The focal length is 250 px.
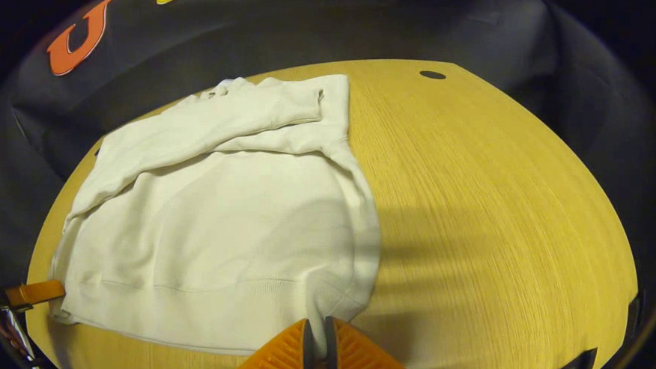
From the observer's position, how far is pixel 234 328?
0.126m

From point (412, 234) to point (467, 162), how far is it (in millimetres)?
122

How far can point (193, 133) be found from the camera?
0.293 m

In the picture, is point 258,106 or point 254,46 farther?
point 254,46

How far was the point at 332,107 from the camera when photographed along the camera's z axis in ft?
0.981

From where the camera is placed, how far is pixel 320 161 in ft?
0.788

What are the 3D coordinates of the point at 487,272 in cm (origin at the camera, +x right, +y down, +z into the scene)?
(12.2, 6.8, 14.0)

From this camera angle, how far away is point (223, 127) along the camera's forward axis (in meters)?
0.284

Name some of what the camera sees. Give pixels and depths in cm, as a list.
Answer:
- bare table (499, 217): 17.3 cm
- garment (228, 224): 19.5 cm

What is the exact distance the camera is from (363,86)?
39.6 centimetres

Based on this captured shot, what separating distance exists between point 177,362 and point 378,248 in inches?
7.50

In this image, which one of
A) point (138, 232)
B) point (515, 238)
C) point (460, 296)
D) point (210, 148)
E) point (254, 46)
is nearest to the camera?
point (460, 296)

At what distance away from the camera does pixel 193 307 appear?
0.138 m

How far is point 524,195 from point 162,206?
38.6 centimetres

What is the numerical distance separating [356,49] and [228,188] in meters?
0.515

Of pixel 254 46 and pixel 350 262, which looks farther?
pixel 254 46

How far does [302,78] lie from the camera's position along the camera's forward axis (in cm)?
47.5

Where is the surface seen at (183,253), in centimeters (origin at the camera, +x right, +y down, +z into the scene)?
(-12.7, 6.3, 17.3)
